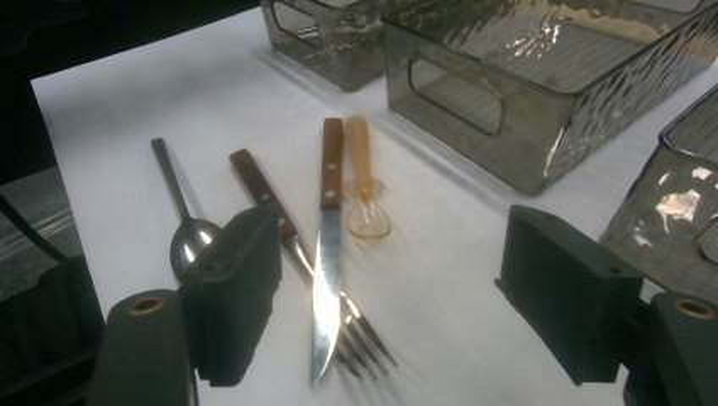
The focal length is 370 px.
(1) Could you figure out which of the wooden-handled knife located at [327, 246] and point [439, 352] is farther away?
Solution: wooden-handled knife located at [327, 246]
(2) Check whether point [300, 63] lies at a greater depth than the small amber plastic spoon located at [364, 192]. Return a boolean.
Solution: true
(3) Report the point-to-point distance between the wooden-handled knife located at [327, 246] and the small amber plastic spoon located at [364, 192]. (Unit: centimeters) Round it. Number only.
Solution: 5
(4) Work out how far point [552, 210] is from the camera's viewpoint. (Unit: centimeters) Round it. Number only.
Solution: 23
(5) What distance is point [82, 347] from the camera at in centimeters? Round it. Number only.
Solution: 26
